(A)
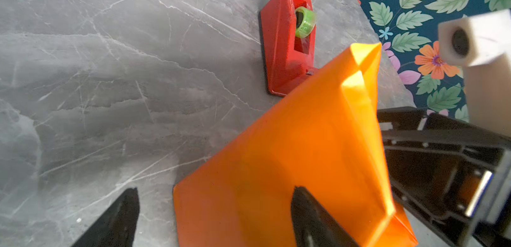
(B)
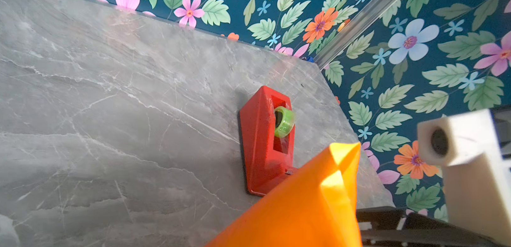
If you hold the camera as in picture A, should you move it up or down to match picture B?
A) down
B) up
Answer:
B
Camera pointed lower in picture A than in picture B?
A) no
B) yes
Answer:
B
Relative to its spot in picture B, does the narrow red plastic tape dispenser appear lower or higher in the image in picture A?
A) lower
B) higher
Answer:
B
